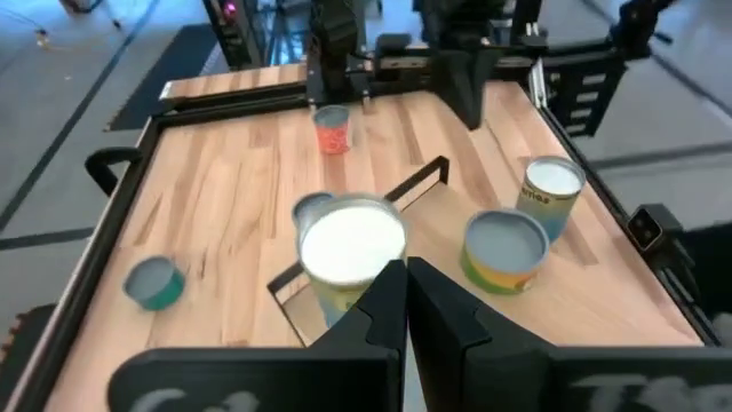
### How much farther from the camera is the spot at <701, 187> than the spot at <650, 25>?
Approximately 0.87m

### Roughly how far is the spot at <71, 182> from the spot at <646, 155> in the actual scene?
Approximately 2.97m

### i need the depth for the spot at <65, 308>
Approximately 0.48m

